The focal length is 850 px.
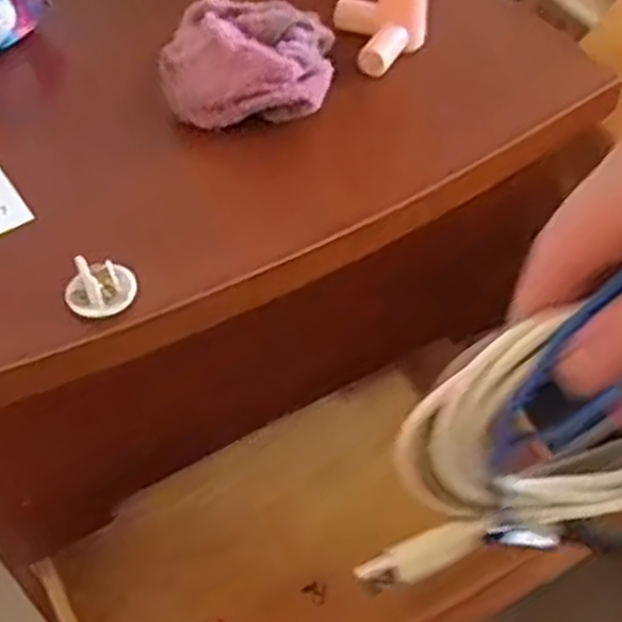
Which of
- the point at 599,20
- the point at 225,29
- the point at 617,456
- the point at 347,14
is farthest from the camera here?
the point at 599,20

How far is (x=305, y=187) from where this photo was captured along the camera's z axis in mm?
468

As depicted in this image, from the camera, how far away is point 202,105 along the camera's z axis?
47.8cm

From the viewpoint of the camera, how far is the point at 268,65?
18.24 inches

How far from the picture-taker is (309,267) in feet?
1.444

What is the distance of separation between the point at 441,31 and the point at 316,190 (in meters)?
0.156

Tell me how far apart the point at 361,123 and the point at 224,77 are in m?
0.086

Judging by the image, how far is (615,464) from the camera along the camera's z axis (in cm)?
26.3

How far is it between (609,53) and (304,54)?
9.57 inches

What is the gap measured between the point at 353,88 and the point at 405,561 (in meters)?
0.330

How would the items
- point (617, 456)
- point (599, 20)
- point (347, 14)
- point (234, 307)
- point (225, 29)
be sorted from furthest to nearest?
point (599, 20)
point (347, 14)
point (225, 29)
point (234, 307)
point (617, 456)

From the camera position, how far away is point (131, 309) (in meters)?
0.408

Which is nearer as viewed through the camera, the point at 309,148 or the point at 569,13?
the point at 309,148

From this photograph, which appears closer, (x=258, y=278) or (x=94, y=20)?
(x=258, y=278)

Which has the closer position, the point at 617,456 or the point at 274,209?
the point at 617,456

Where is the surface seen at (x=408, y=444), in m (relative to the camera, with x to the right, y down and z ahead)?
(0.030, 0.041, 0.257)

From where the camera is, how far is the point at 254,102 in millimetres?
476

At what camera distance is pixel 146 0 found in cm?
64.7

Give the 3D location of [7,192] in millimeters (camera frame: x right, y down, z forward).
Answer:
(-165, -64, 463)

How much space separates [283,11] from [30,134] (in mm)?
173

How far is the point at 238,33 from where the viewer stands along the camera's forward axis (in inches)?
18.58

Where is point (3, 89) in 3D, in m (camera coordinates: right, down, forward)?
(-0.199, -0.143, 0.554)
